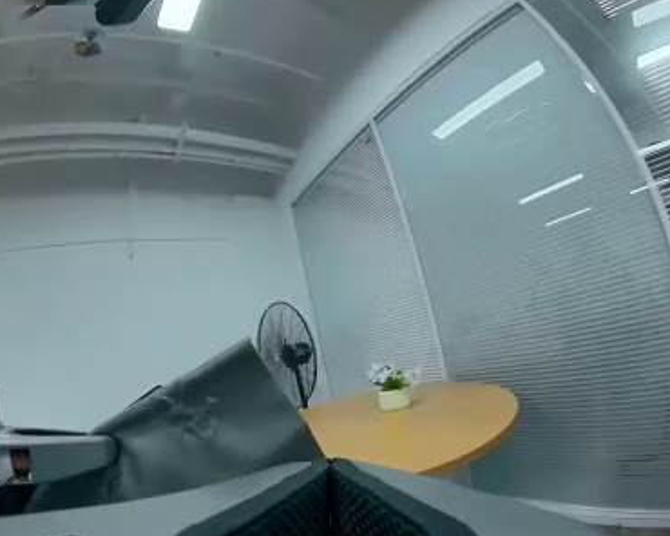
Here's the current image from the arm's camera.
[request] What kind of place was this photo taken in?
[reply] An indoor room, possibly an office or workshop
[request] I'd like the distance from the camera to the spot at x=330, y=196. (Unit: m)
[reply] 2.11
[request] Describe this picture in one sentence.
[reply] A tilted wide-angle view of a room shows a potted plant on a rounded table, with a black fan, a draped dark grey sheet and glass panels with blinds around it, and part of a gripper at the bottom edge.
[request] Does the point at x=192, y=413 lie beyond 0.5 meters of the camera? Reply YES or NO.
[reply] NO
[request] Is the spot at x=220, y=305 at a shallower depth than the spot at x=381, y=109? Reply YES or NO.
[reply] NO
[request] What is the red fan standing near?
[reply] The fan is black, not red, and it stands near the table and the white wall.
